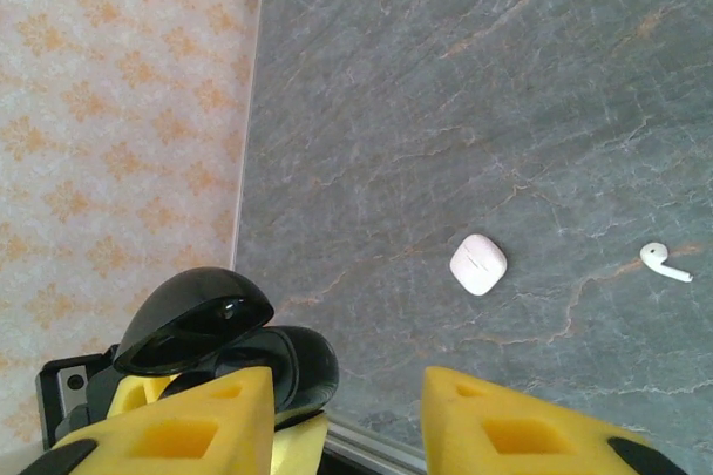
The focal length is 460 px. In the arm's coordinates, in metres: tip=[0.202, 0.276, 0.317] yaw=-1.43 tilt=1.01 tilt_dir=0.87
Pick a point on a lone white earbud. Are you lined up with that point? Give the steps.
Lone white earbud: pixel (654, 257)
Going straight down, the gripper lands at: (688, 344)
Gap right in the image ≈ -0.009 m
Gap up in the image ≈ 0.057 m
Image right, in the arm's axes = (cos(yaw), sin(yaw)) = (cos(-1.43), sin(-1.43)) = (0.140, -0.990)
Image up, in the arm's axes = (-sin(yaw), cos(yaw)) = (0.990, 0.140)
Move = gap right × image right + gap up × image up = -0.009 × (0.140, -0.990) + 0.057 × (0.990, 0.140) = (0.055, 0.017) m
New position = tip + move = (0.202, 0.276) + (0.055, 0.017) = (0.257, 0.293) m
Distance to move = √(0.055² + 0.017²) = 0.058 m
Lined up (within 0.02 m)? 0.058 ≥ 0.02, so no
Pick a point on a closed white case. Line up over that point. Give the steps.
Closed white case: pixel (480, 265)
Going straight down, the gripper lands at: (688, 344)
Gap right in the image ≈ -0.132 m
Gap up in the image ≈ 0.062 m
Image right, in the arm's axes = (cos(yaw), sin(yaw)) = (cos(-1.43), sin(-1.43)) = (0.140, -0.990)
Image up, in the arm's axes = (-sin(yaw), cos(yaw)) = (0.990, 0.140)
Move = gap right × image right + gap up × image up = -0.132 × (0.140, -0.990) + 0.062 × (0.990, 0.140) = (0.043, 0.139) m
New position = tip + move = (0.202, 0.276) + (0.043, 0.139) = (0.245, 0.415) m
Distance to move = √(0.043² + 0.139²) = 0.145 m
Lined up already (within 0.02 m)? 0.145 ≥ 0.02, so no
